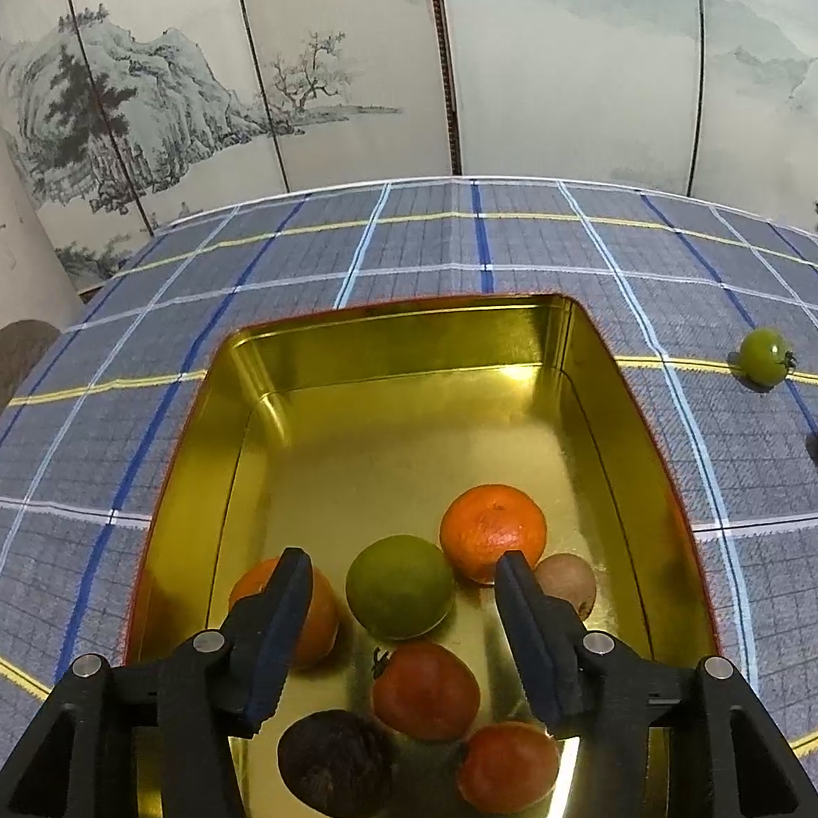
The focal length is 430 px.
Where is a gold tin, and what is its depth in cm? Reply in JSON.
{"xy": [400, 337], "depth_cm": 21.0}
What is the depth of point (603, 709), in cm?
5.6
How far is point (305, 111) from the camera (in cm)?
74.8
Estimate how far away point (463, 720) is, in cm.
11.1
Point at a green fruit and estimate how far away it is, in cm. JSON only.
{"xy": [400, 587], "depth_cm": 13.1}
